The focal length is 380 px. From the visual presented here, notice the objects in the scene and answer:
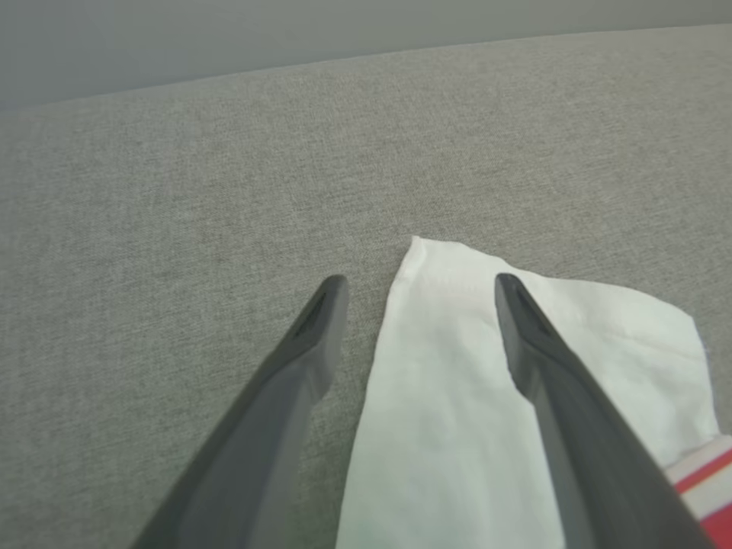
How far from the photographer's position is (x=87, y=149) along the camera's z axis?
0.172 m

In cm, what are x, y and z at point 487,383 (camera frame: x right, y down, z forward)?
(4.4, 4.0, 13.2)

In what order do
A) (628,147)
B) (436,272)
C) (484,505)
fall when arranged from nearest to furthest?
(484,505)
(436,272)
(628,147)

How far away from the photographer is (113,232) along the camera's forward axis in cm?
15.3

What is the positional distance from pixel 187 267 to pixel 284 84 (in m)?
0.106

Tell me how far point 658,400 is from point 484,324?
0.069 meters

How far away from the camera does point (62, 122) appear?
17.9cm

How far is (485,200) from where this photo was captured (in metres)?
0.160

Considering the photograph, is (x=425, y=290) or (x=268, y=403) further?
(x=425, y=290)

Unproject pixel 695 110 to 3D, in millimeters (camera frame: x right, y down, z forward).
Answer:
(194, -97, 190)

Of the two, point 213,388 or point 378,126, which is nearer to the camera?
point 213,388

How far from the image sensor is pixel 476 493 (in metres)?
0.121

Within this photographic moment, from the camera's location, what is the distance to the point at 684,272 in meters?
0.149

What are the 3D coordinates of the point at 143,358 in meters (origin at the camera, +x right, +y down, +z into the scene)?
(-0.076, 0.029, 0.135)

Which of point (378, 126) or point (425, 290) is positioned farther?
point (378, 126)

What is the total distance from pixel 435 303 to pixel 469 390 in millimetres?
34

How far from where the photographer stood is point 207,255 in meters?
0.149

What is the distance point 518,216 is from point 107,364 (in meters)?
0.166

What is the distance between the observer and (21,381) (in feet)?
0.437

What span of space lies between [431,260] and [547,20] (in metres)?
0.372

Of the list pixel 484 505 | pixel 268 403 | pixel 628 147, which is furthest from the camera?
pixel 628 147

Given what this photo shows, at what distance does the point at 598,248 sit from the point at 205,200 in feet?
0.554

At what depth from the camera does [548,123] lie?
0.180 m
